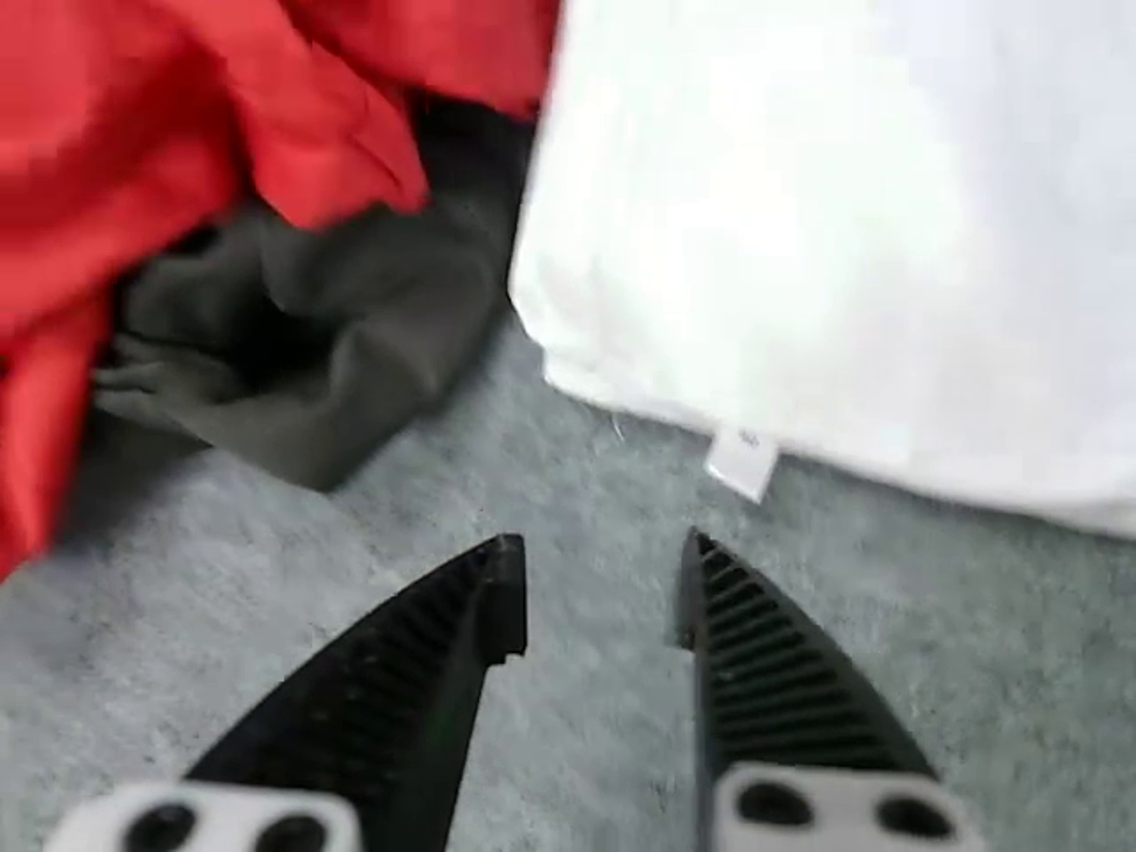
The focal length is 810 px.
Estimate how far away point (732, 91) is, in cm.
20.3
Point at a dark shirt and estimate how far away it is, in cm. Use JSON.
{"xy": [304, 339], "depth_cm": 19.9}
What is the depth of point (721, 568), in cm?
12.3
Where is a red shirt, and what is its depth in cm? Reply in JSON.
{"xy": [233, 125], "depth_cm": 16.1}
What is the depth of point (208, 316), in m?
0.181
